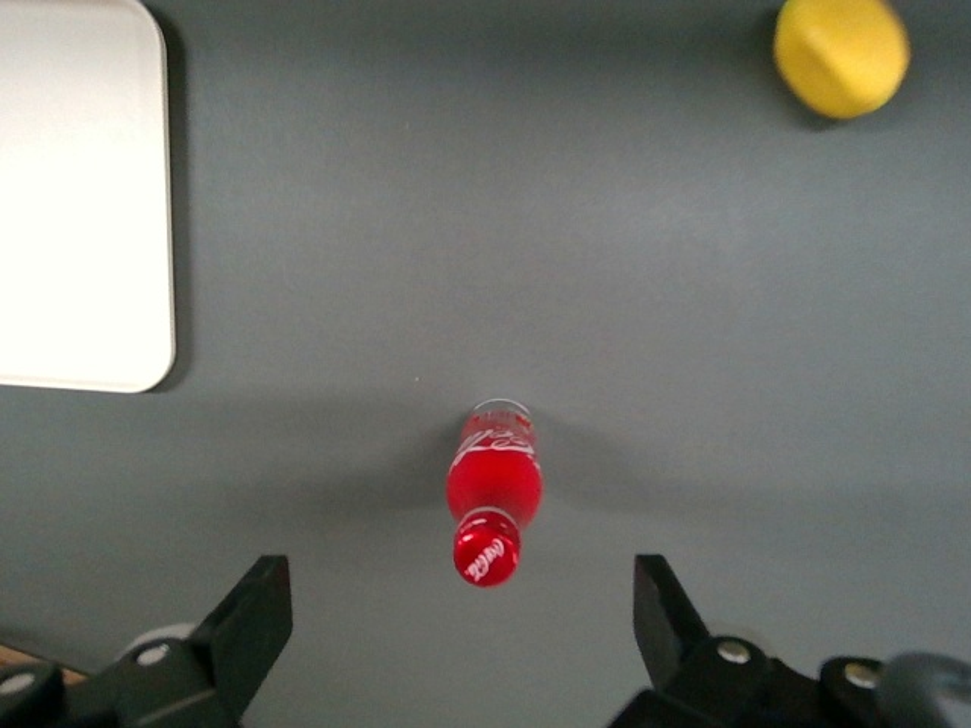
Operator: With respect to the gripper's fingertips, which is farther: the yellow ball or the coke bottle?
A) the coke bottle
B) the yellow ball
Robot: B)
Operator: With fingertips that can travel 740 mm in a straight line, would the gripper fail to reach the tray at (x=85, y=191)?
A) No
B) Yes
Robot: A)
